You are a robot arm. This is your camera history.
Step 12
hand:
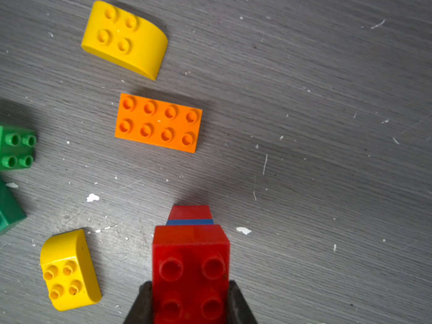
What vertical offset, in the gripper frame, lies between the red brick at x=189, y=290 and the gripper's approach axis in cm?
1.2 cm up
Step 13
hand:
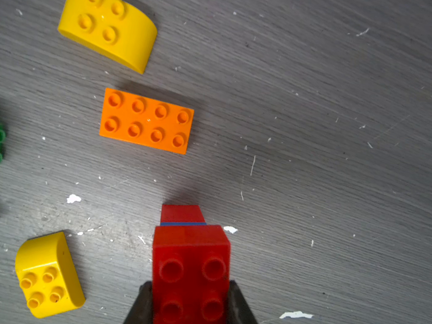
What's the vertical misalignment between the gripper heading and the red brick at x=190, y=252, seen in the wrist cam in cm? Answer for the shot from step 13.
2.6 cm up
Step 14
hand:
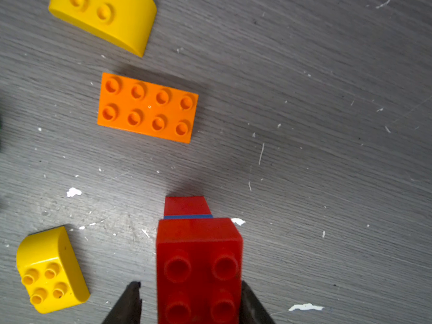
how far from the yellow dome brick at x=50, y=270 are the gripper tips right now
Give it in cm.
11.9 cm
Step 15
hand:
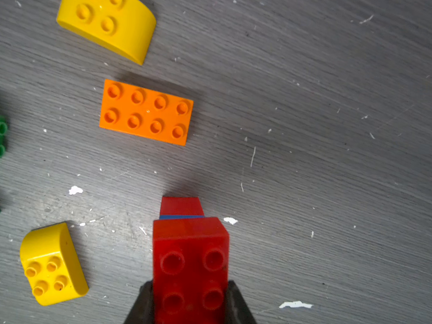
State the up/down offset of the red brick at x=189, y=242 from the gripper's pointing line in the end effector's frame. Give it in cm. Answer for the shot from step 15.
2.9 cm up
